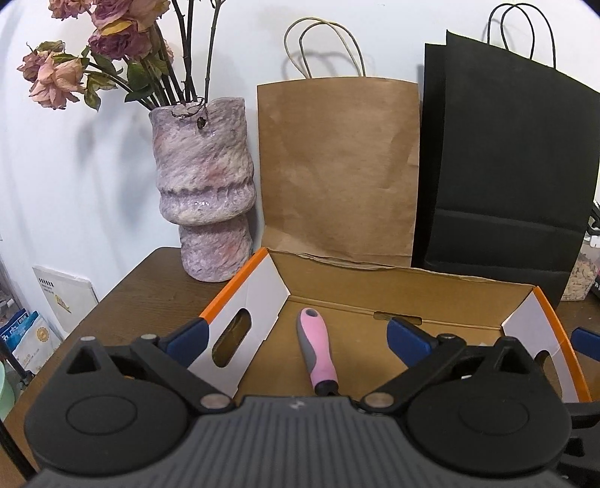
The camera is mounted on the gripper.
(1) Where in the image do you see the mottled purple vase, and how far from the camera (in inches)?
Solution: [204, 195], 11.9 inches
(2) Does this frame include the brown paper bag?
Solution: Yes
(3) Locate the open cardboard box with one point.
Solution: [413, 297]
